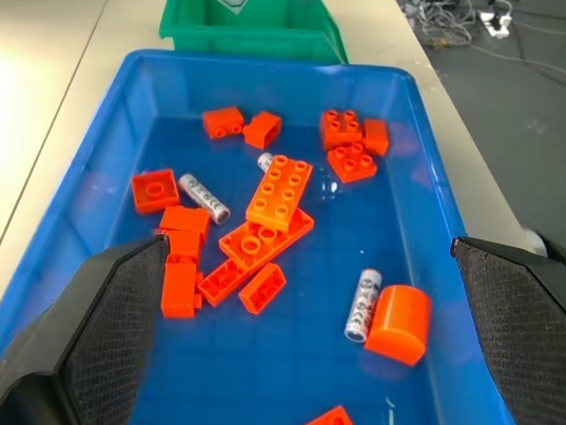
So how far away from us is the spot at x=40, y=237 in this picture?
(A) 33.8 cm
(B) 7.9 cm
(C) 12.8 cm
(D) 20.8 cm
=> D
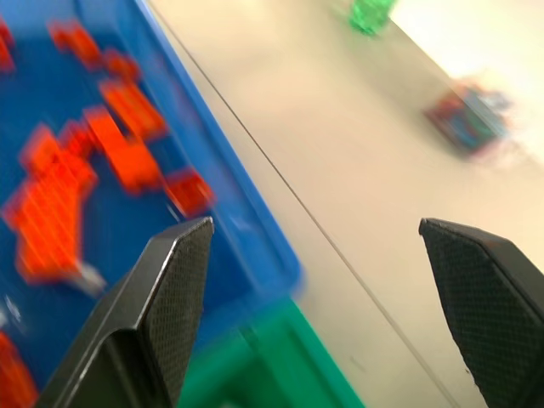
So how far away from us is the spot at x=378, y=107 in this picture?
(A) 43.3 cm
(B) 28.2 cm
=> A
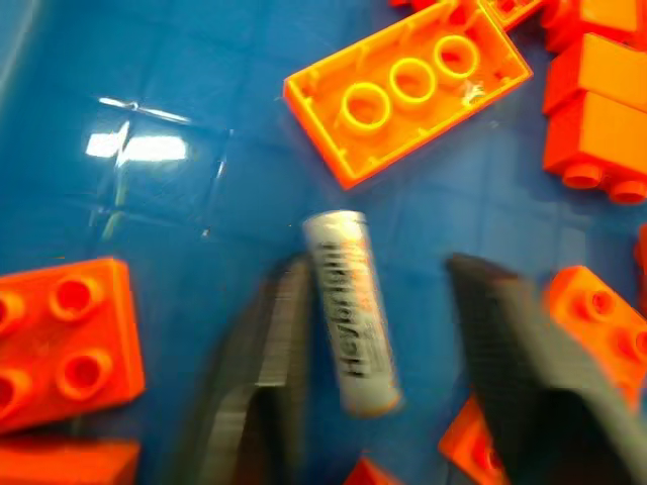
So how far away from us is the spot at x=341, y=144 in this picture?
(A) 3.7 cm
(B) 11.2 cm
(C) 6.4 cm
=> B
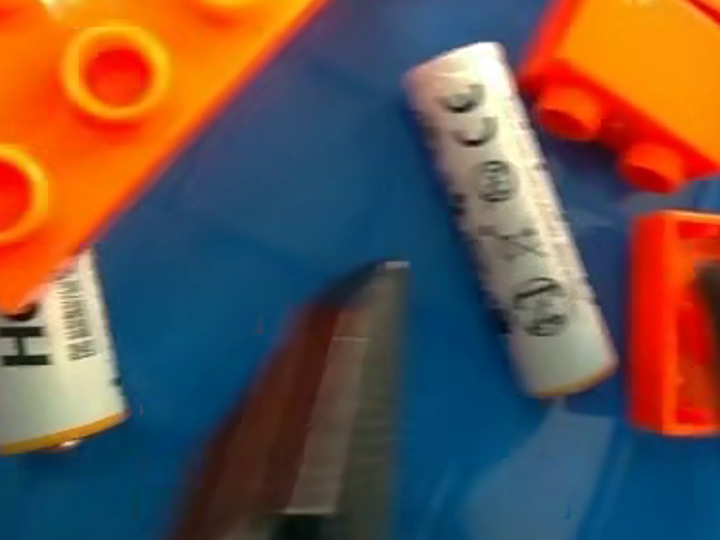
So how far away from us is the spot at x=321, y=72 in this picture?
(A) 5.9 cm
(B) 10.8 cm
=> B
